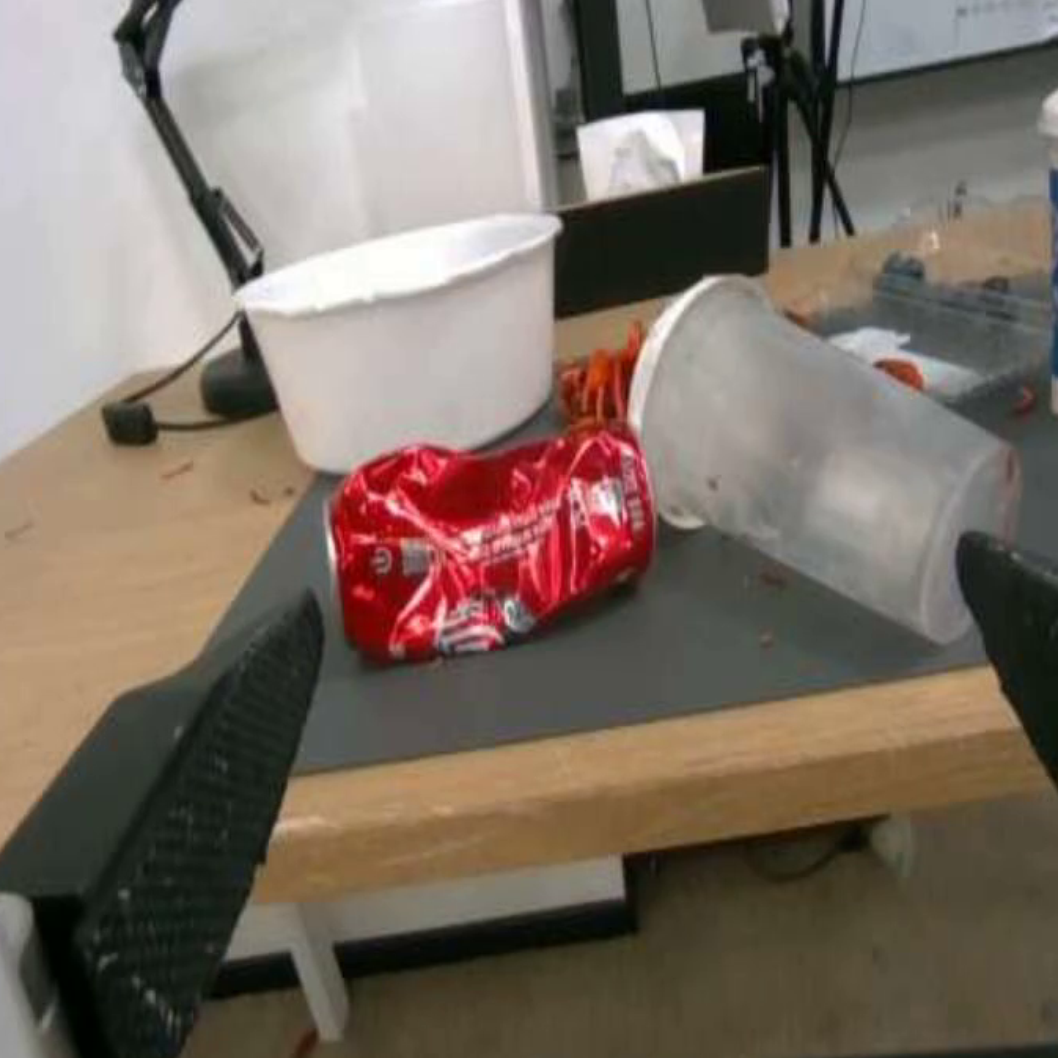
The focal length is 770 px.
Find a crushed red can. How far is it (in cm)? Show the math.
Location: (458, 549)
Edges: (330, 565), (654, 519)
Span in pixels = sqrt((654 - 330)^2 + (565 - 519)^2) = 327 px
Real span ≈ 13.1 cm
Distance from the camera = focal length * real span / span in pixels = 770 * 13.1 / 327 = 30.8 cm
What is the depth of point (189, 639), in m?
0.376
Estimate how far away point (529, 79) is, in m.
0.799
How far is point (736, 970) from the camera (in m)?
1.139
